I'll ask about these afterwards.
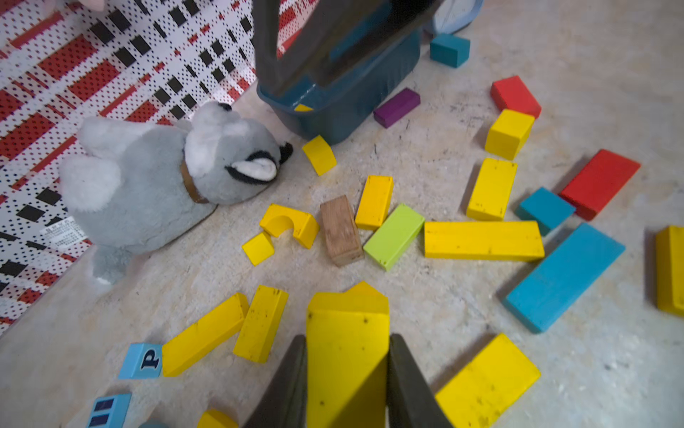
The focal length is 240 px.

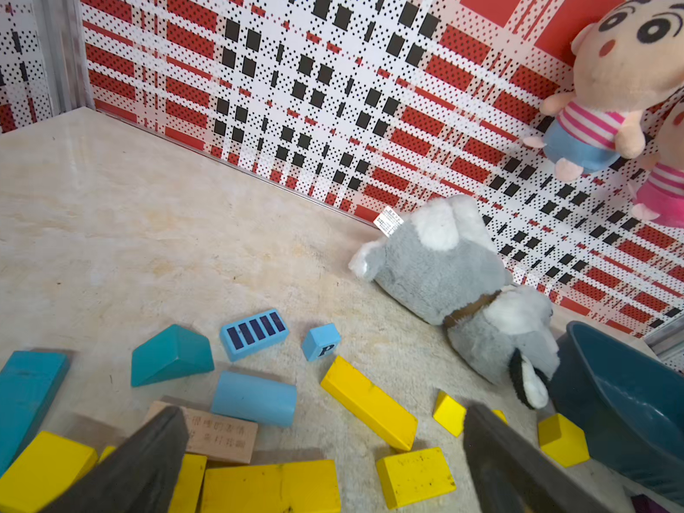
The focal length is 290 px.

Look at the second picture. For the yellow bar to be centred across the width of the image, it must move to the right.
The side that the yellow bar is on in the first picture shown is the right.
